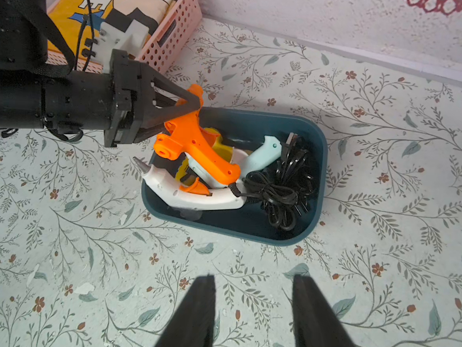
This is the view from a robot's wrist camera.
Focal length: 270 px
Question: Robot, how far are your fingertips from the orange hot melt glue gun seen at (191, 140) (mm)? Number only.
Answer: 245

